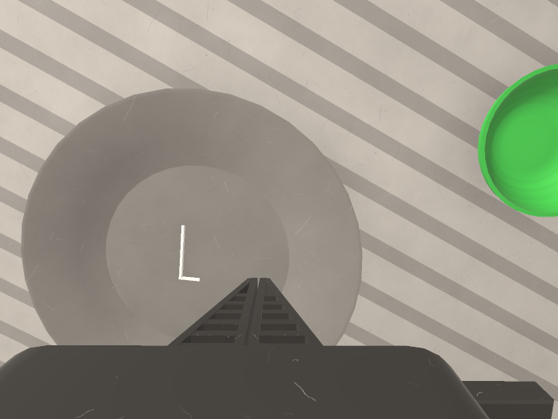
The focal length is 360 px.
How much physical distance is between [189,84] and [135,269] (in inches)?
6.27

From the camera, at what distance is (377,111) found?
0.28 meters

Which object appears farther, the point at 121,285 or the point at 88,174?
the point at 121,285

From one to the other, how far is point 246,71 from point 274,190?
0.310 ft

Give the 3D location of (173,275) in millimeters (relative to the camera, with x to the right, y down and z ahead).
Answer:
(-90, 57, 310)

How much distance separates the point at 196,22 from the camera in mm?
275

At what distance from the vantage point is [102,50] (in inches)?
11.00

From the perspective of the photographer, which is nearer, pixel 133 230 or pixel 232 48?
pixel 232 48

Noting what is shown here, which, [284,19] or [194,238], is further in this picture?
[194,238]

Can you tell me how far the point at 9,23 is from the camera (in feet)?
0.91

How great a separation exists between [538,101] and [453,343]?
21.0 centimetres

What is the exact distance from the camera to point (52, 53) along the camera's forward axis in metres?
0.28

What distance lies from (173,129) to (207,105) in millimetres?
34

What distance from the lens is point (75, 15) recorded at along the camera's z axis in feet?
0.90

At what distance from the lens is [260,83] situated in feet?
0.93

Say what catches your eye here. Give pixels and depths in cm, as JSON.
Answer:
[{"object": "bowl", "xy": [524, 144], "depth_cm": 28.4}, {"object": "plate", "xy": [199, 183], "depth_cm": 29.4}, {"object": "hex key", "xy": [182, 258], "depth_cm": 30.4}]

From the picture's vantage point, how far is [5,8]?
27.5cm

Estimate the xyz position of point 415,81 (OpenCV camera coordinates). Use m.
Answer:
(0.105, -0.098, 0.280)
